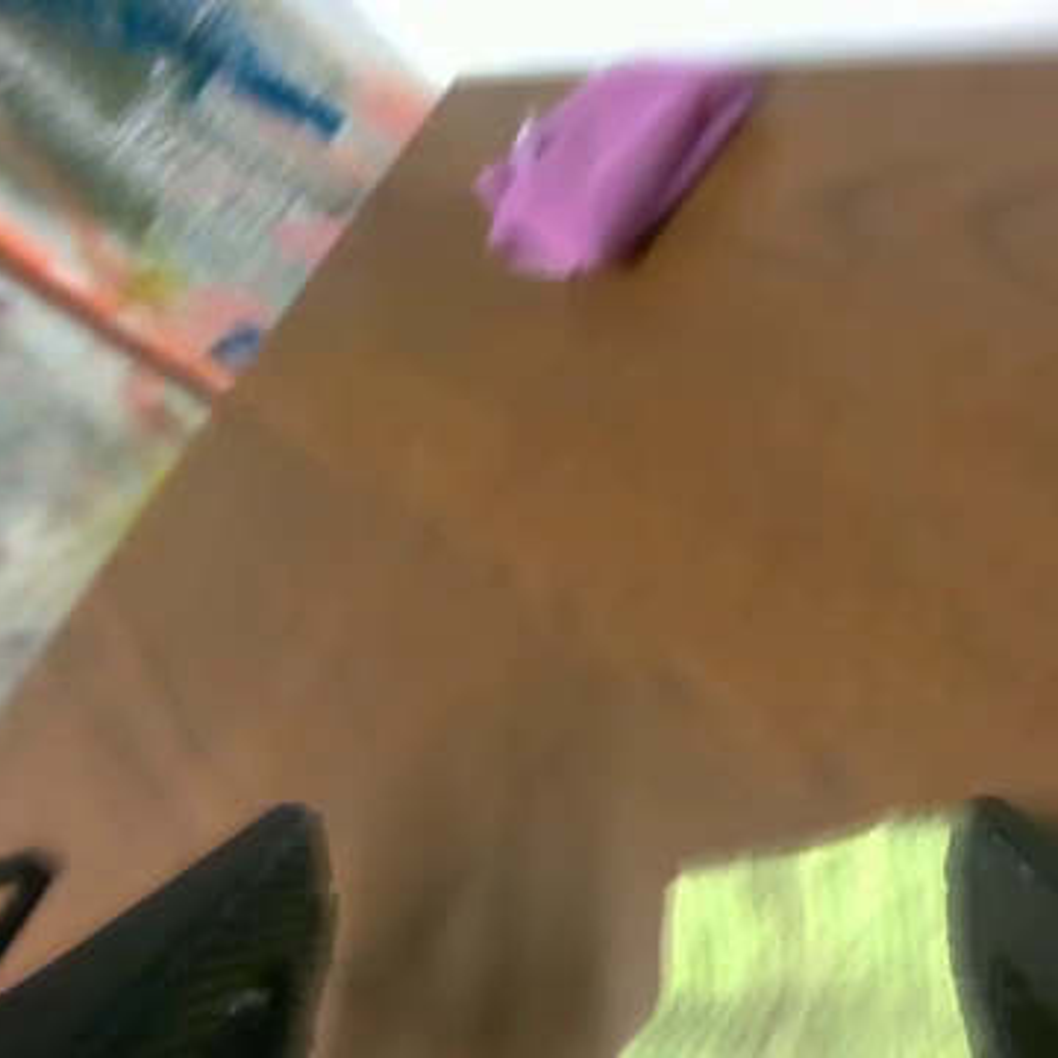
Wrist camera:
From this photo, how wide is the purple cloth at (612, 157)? 163 millimetres
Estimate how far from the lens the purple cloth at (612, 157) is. 553 millimetres
